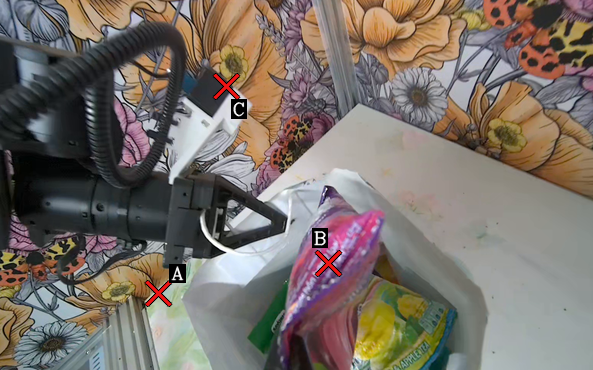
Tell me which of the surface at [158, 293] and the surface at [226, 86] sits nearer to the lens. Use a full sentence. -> Comparing the surface at [158, 293] and the surface at [226, 86], the smaller distance from the camera belongs to the surface at [226, 86].
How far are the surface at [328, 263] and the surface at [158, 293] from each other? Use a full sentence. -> The real-world distance between the surface at [328, 263] and the surface at [158, 293] is approximately 62.6 cm.
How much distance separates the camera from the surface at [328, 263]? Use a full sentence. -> The estimated depth of the surface at [328, 263] from the camera is 8.5 cm.
